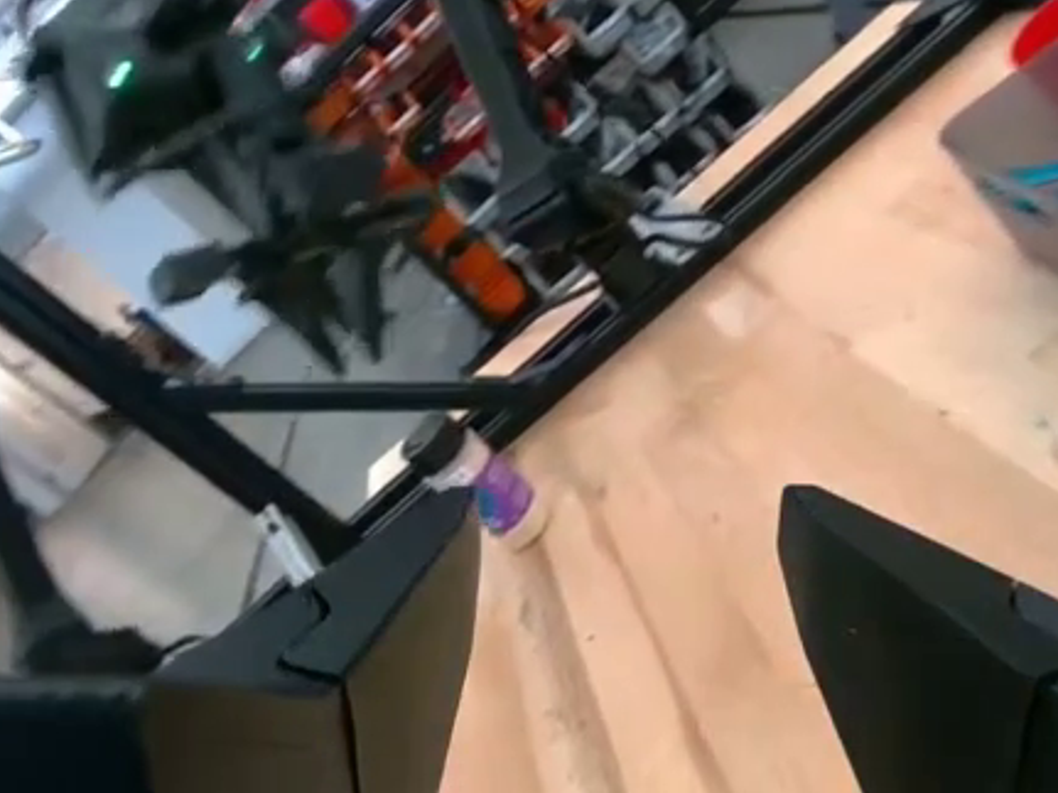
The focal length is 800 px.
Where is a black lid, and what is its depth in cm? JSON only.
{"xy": [435, 445], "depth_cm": 53.9}
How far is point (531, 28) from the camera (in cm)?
217.6
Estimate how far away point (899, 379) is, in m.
0.441
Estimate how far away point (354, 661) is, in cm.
6.0
